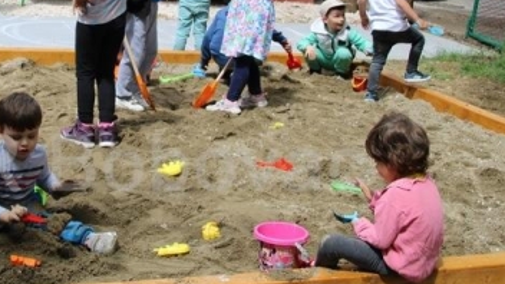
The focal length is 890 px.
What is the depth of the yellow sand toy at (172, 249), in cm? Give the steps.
Edges: (153, 251), (190, 247)
Real size ≈ 16.9 cm
Size in pixels = √((190 − 153)² + (251 − 247)²) = 37 px
Distance = focal length × real size / size in pixels = 890 × 16.9 / 37 = 406.5 cm
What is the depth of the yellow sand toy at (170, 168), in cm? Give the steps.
Edges: (157, 168), (183, 168)
Real size ≈ 15.4 cm
Size in pixels = 183 − 157 = 26 px
Distance = focal length × real size / size in pixels = 890 × 15.4 / 26 = 527.2 cm
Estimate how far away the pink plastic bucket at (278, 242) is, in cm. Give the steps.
Edges: (253, 235), (309, 235)
Real size ≈ 24.0 cm
Size in pixels = 309 − 253 = 56 px
Distance = focal length × real size / size in pixels = 890 × 24.0 / 56 = 381.4 cm
